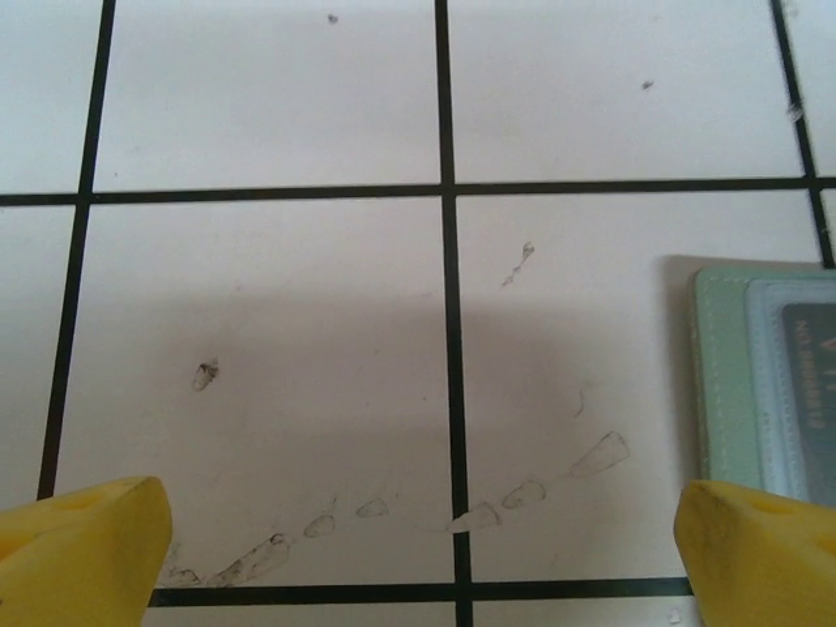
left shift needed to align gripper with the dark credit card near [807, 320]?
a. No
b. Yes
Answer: a.
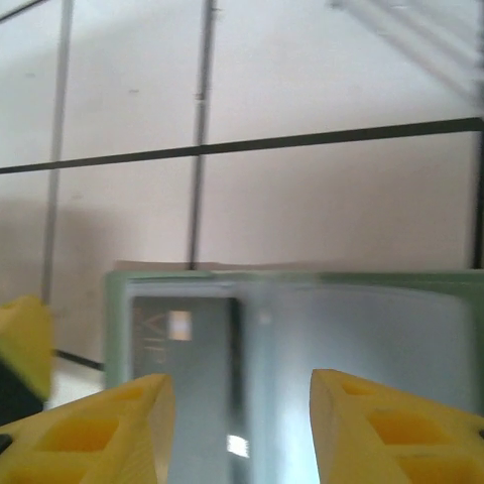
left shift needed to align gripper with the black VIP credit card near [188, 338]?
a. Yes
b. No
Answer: a.
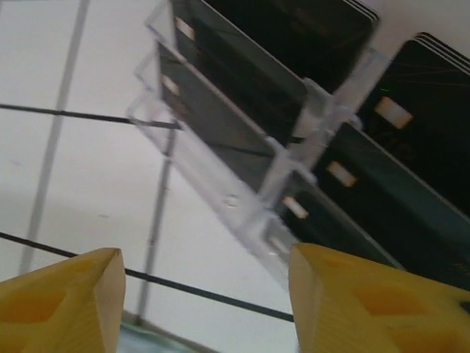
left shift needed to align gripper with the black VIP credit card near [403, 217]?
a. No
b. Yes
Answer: a.
